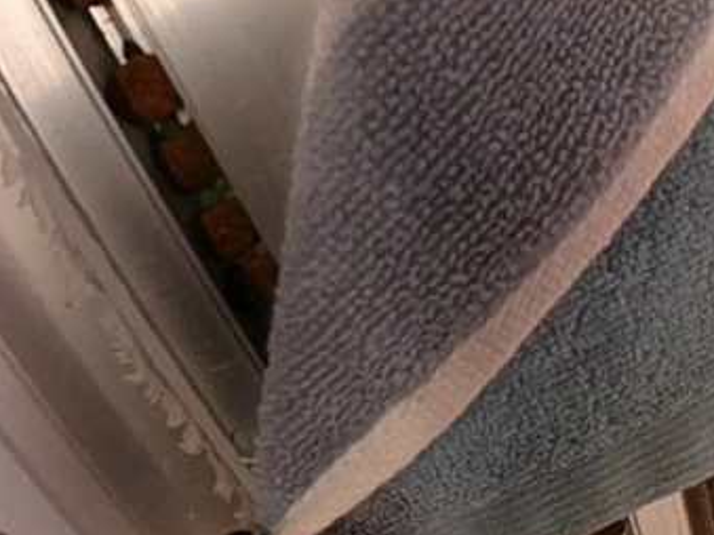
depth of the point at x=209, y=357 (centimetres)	9.3
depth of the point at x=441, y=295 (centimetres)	9.0
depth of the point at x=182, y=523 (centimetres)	10.4
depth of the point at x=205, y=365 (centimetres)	9.4
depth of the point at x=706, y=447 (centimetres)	10.8
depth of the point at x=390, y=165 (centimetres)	8.4
